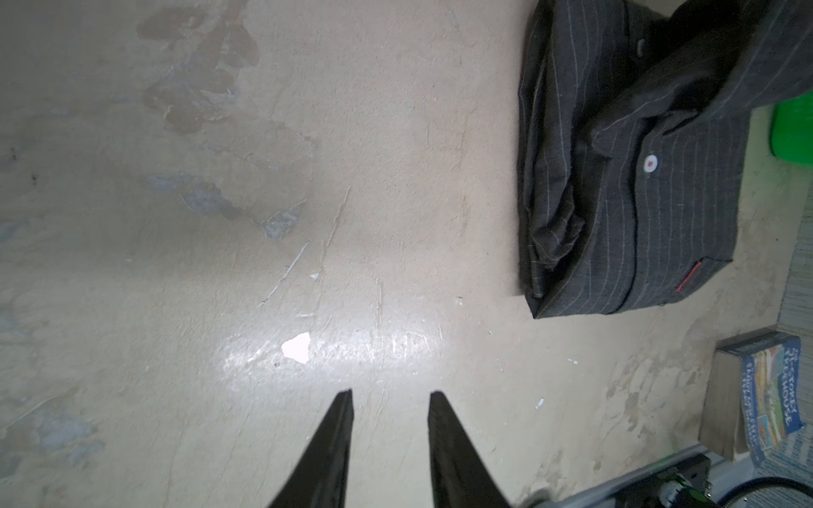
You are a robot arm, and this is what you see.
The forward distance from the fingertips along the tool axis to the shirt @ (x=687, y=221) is 147 mm.
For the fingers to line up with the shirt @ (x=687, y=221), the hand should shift 242 mm to the right.
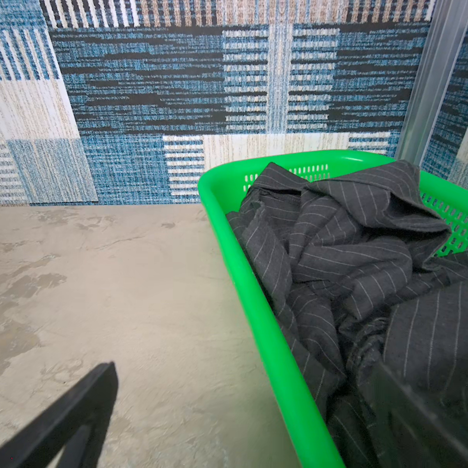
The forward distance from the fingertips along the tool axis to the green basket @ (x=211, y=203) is 180 mm.
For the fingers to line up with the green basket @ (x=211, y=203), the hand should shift 28 mm to the left.
